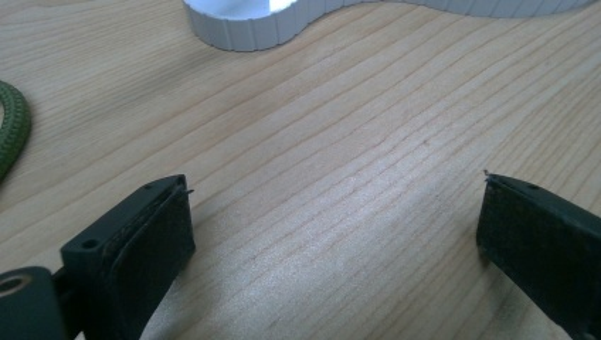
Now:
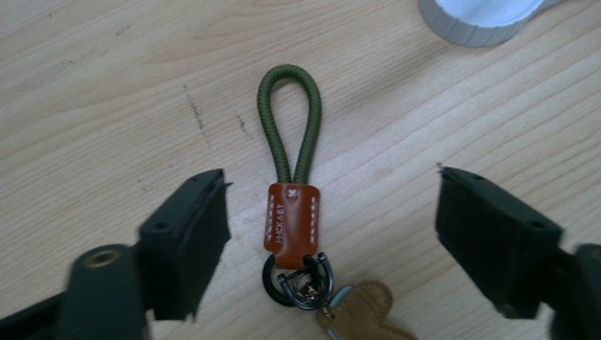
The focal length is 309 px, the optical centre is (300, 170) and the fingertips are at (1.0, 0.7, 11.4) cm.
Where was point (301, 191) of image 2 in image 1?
out of view
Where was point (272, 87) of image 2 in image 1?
out of view
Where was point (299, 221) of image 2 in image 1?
out of view
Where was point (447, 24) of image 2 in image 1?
[201, 24]
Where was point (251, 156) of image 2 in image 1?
out of view
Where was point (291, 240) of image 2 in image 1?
out of view
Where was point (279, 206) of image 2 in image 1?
out of view
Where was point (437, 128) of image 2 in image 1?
[188, 145]
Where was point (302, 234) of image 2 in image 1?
out of view
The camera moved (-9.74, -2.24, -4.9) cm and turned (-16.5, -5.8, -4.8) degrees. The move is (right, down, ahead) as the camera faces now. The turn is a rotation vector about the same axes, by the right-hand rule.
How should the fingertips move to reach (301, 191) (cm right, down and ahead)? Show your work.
In image 1: out of view, so can't triangulate
Depth by eye ≈ 14.7 cm
Right of the camera = (x - centre x) * depth / focal length = (301 - 300) * 14.7 / 309 = 0.0 cm
Down from the camera = (y - centre y) * depth / focal length = (191 - 170) * 14.7 / 309 = 1.0 cm
From the fingertips = (right, down, depth) - fingertips = (0.0, 1.0, 14.7) - (1.0, 0.7, 11.4) = (-1.0, 0.3, 3.3) cm
Between the fingers? no
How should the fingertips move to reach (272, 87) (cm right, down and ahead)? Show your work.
In image 1: out of view, so can't triangulate
Depth by eye ≈ 16.8 cm
Right of the camera = (x - centre x) * depth / focal length = (272 - 300) * 16.8 / 309 = -1.5 cm
Down from the camera = (y - centre y) * depth / focal length = (87 - 170) * 16.8 / 309 = -4.5 cm
From the fingertips = (right, down, depth) - fingertips = (-1.5, -4.5, 16.8) - (1.0, 0.7, 11.4) = (-2.5, -5.2, 5.4) cm
Between the fingers? no
